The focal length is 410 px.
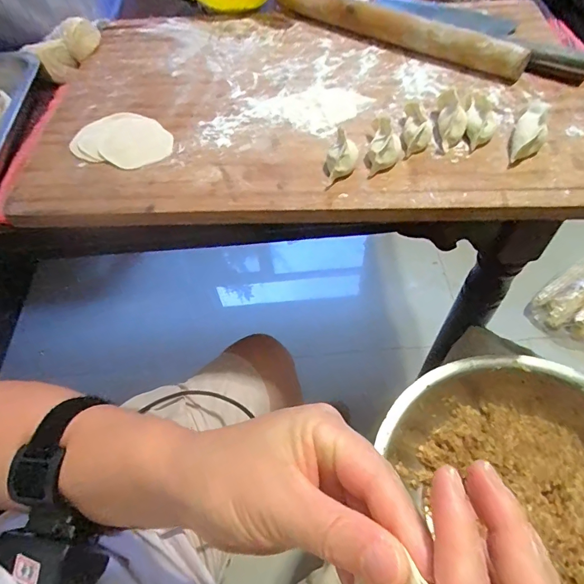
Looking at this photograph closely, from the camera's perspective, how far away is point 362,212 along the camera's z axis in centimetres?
37.1

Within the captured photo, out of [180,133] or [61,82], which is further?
[61,82]

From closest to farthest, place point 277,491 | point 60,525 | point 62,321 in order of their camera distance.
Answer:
point 277,491
point 60,525
point 62,321

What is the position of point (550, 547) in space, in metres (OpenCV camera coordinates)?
(0.283, 0.281, 0.424)

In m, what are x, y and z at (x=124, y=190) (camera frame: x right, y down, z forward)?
(-0.162, -0.097, 0.401)

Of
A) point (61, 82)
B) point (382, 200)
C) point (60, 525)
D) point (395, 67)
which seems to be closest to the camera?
point (60, 525)

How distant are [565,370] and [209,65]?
572 mm

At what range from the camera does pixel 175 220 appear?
391mm

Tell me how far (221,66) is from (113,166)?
0.199 metres

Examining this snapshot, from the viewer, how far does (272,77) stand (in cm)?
50.4

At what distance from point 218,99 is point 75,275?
3.745ft

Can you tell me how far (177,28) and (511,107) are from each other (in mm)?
451

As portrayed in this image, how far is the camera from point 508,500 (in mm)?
146

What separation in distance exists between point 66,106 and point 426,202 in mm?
439

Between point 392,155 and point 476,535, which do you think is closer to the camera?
point 476,535

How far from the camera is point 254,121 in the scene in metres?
0.444

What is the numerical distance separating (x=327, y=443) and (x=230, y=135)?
0.361m

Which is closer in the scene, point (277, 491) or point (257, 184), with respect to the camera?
point (277, 491)

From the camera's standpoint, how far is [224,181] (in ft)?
1.309

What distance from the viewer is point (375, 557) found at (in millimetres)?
142

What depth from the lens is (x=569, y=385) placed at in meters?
0.484

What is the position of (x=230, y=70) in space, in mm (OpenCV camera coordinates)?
(-75, -265, 510)

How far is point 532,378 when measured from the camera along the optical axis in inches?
19.76
